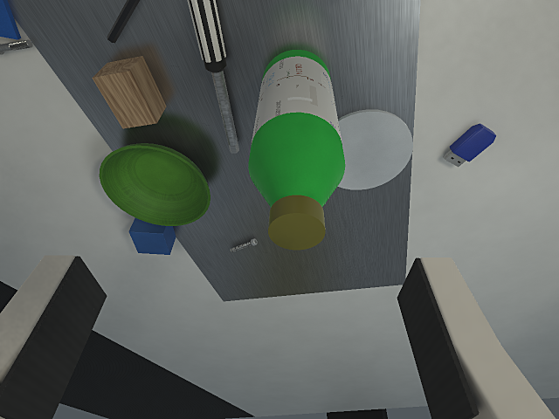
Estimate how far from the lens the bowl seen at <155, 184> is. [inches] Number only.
14.8
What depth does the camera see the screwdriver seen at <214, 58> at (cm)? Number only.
25.8
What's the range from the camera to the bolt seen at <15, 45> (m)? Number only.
0.269
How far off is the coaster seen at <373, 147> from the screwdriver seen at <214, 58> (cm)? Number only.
17.4
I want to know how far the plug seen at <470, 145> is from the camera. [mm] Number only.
317
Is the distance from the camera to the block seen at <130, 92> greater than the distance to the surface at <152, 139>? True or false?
False
